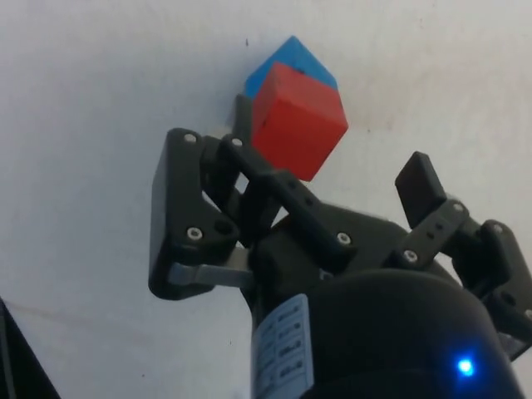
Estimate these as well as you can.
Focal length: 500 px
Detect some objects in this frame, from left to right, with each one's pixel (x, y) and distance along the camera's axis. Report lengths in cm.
- blue block: [293, 53]; 35.0 cm
- red cube: [298, 120]; 30.0 cm

